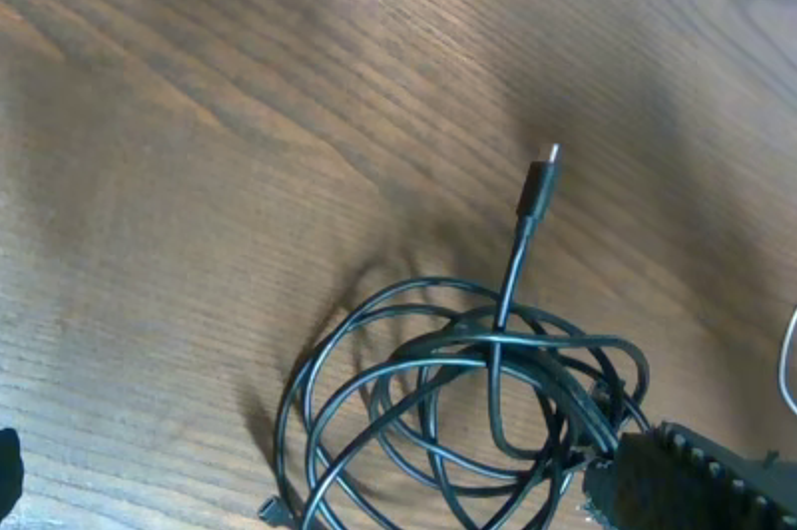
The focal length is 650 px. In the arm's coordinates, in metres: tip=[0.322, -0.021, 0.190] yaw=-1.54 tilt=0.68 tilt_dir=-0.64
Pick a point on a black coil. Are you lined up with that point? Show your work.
Black coil: pixel (489, 353)
Spot straight below the gripper: (103, 336)
Error right in the image ≈ 0.134 m
Error up in the image ≈ -0.004 m
Image right, in the arm's axes = (cos(yaw), sin(yaw)) = (cos(-1.54), sin(-1.54)) = (0.031, -1.000)
Image up, in the arm's axes = (-sin(yaw), cos(yaw)) = (1.000, 0.031)
Move = error right × image right + error up × image up = 0.134 × (0.031, -1.000) + (-0.004) × (1.000, 0.031) = (0.000, -0.134) m
Target = tip + move = (0.322, -0.021) + (0.000, -0.134) = (0.322, -0.155) m
Length of the move = √(0.000² + (-0.134)²) = 0.134 m
Lined up (within 0.02 m)? 0.134 ≥ 0.02, so no
